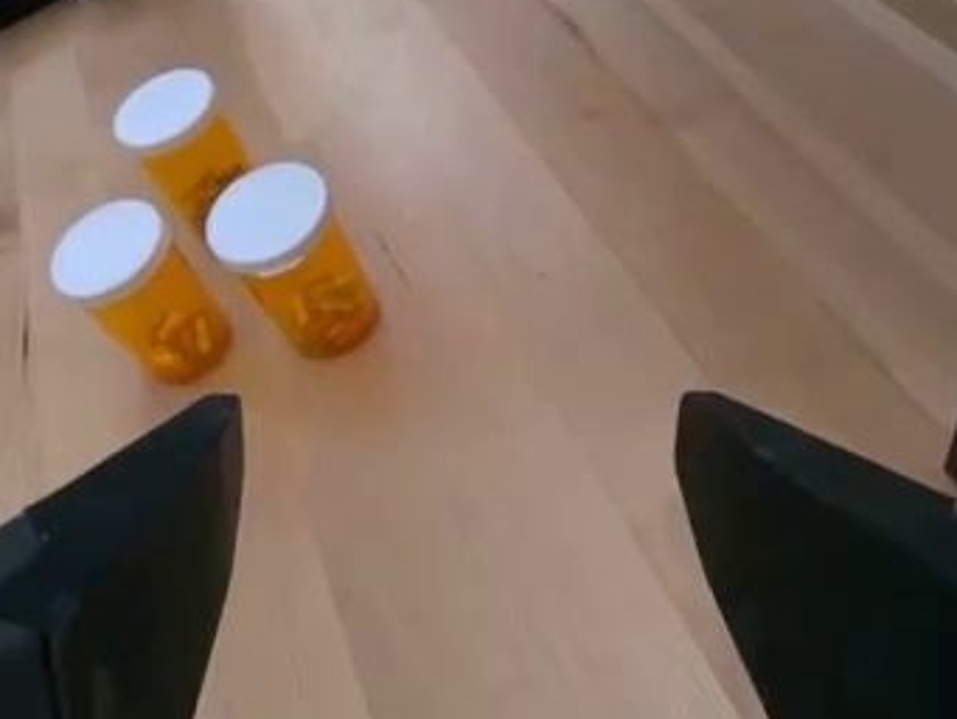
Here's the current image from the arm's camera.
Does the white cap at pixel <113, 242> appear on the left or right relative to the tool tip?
From the hand's current position, the white cap at pixel <113, 242> is to the left.
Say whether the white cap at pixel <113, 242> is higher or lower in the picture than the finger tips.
In the picture, the white cap at pixel <113, 242> appears higher than the finger tips.
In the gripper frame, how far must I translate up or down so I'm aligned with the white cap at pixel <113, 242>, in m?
The gripper's vertical error to the white cap at pixel <113, 242>, expressed in its own frame, is 0.048 m down.
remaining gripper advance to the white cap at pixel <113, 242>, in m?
The fingertips would come level with the white cap at pixel <113, 242> after a forward move of 0.225 m.
